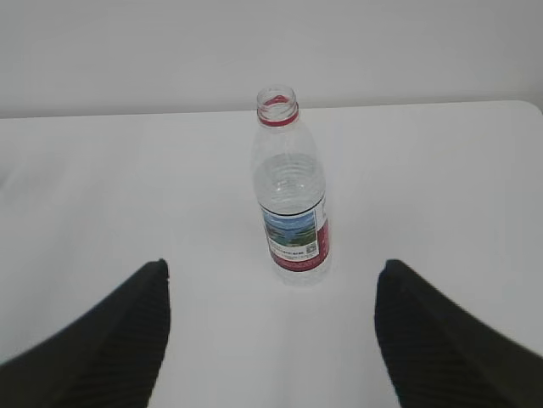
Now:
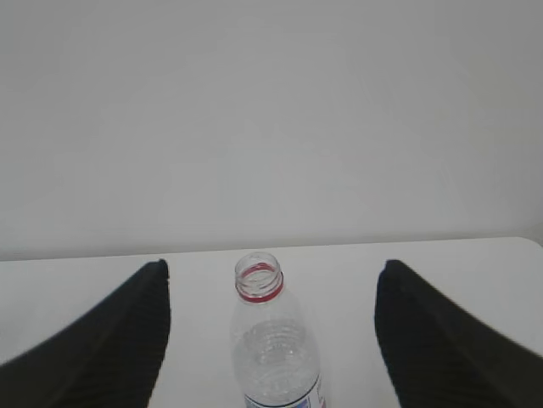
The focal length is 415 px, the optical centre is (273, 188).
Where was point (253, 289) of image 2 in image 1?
[272, 114]
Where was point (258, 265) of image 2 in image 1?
[276, 98]
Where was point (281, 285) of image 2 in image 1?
[296, 113]
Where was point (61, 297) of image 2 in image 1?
[91, 147]
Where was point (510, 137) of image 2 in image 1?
out of view
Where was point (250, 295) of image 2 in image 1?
[269, 119]
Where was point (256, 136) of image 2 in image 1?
out of view
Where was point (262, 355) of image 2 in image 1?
[277, 175]
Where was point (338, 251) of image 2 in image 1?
[346, 112]
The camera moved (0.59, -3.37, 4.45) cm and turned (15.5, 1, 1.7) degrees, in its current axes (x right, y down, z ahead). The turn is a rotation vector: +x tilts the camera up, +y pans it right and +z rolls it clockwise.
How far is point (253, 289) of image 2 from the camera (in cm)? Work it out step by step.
In image 1: (272, 114)
Lens distortion: small
With the camera's turn undone = (272, 114) rotated by (-15.5, -1, -1.7) degrees = (264, 227)
Parallax in y = 227 - 289 = -62 px
Pixels from centre = 227 - 188 = 39 px
Depth = (focal length * move down - pixels from centre * move ahead) / parallax = (415 * (-3.37) - 39 * 4.45) / (-62) = (-1398.55 - 173.55) / (-62) = -1572.1 / (-62) = 25.4 cm
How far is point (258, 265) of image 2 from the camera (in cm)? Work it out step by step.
In image 1: (276, 98)
Lens distortion: small
With the camera's turn undone = (276, 98) rotated by (-15.5, -1, -1.7) degrees = (268, 212)
Parallax in y = 212 - 265 = -53 px
Pixels from centre = 212 - 188 = 24 px
Depth = (focal length * move down - pixels from centre * move ahead) / parallax = (415 * (-3.37) - 24 * 4.45) / (-53) = (-1398.55 - 106.8) / (-53) = -1505.35 / (-53) = 28.4 cm
